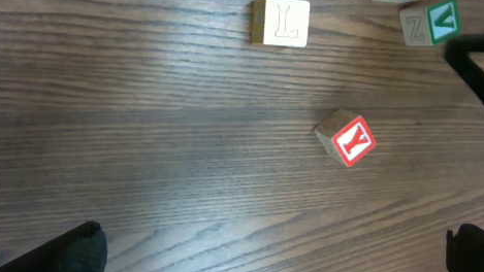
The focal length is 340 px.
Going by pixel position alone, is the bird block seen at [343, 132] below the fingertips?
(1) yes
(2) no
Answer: (2) no
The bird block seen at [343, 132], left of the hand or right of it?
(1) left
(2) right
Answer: (2) right
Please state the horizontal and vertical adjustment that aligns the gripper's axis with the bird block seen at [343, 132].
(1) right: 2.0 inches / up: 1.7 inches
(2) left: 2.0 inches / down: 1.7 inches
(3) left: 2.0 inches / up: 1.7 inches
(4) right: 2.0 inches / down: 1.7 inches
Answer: (4) right: 2.0 inches / down: 1.7 inches
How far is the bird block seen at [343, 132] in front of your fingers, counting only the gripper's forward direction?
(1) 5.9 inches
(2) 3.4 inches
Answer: (1) 5.9 inches
